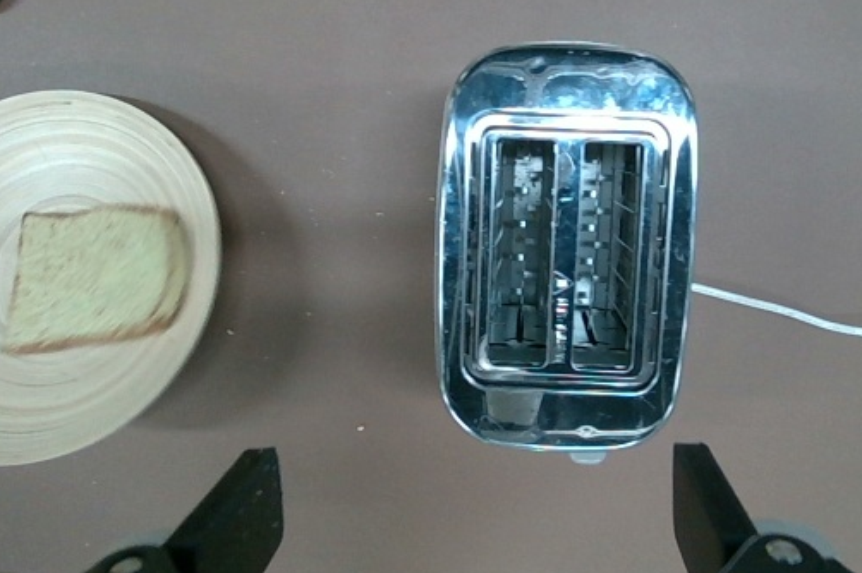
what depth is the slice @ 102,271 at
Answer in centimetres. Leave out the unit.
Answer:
56.8
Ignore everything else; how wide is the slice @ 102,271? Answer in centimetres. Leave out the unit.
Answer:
15.1
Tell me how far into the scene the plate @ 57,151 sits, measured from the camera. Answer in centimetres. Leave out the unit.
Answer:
54.6
